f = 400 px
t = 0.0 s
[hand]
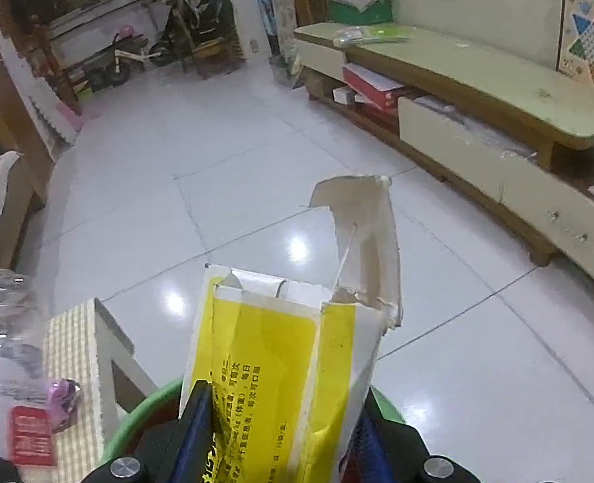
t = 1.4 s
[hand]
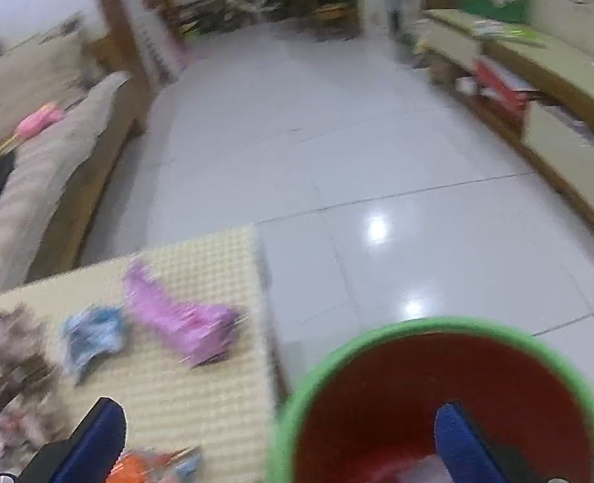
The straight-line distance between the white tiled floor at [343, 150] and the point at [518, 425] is 1.3 m.
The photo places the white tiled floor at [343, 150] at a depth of 1.5 m.
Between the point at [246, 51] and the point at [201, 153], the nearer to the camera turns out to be the point at [201, 153].
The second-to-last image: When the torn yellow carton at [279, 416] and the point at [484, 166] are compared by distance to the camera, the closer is the torn yellow carton at [279, 416].
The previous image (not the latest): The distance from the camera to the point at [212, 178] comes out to 1.6 m.
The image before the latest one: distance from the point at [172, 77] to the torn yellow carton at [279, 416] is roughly 3.8 m
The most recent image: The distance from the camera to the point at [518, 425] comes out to 0.3 m.
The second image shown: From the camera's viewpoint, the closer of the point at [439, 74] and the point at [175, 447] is the point at [175, 447].
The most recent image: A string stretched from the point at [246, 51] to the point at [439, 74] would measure 1.8 m.
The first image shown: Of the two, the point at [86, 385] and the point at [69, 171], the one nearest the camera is the point at [86, 385].
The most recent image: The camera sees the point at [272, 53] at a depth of 2.8 m.
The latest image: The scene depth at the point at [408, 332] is 0.3 m.
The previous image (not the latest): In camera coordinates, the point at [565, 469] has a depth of 0.5 m.
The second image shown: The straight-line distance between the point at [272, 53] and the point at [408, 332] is 2.9 m.
